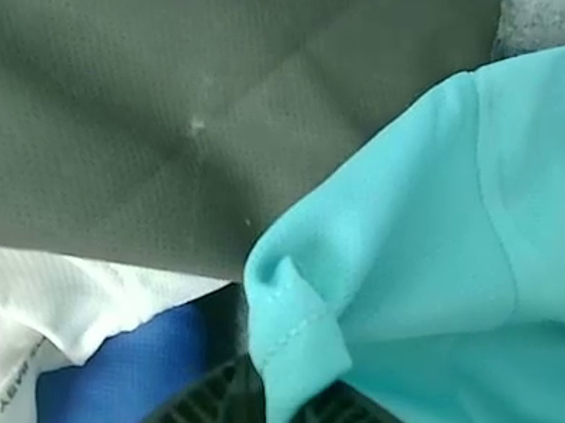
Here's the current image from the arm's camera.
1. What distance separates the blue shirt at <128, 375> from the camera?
around 17.1 centimeters
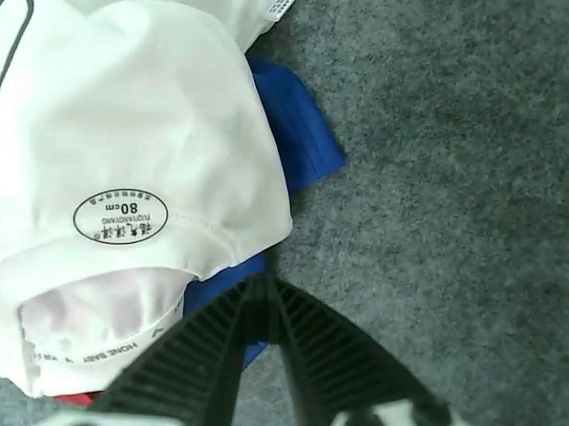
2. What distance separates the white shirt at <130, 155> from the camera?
around 16.0 centimeters
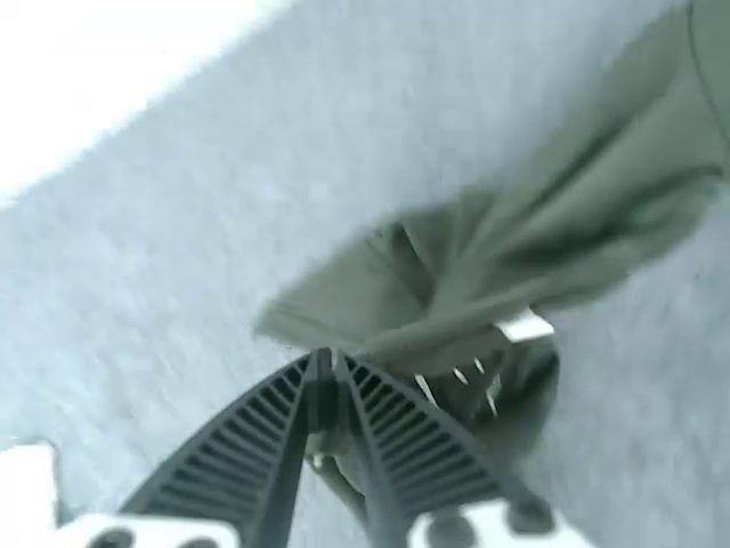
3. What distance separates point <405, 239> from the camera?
around 35.0 centimeters
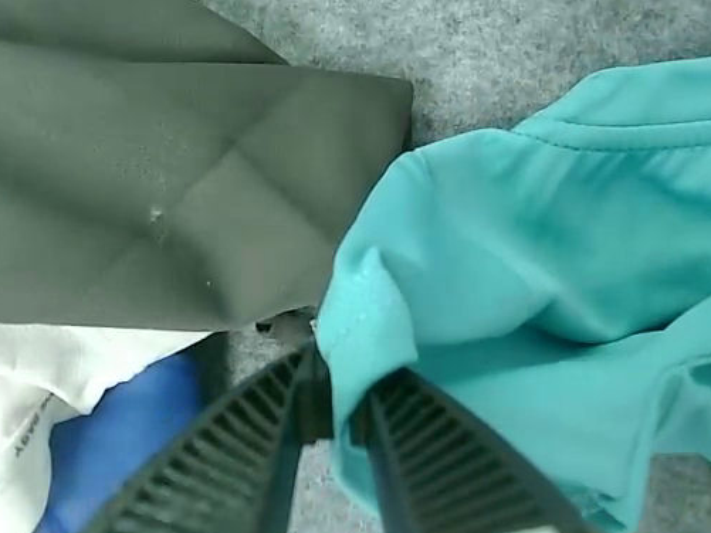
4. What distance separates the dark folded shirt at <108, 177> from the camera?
around 16.9 centimeters
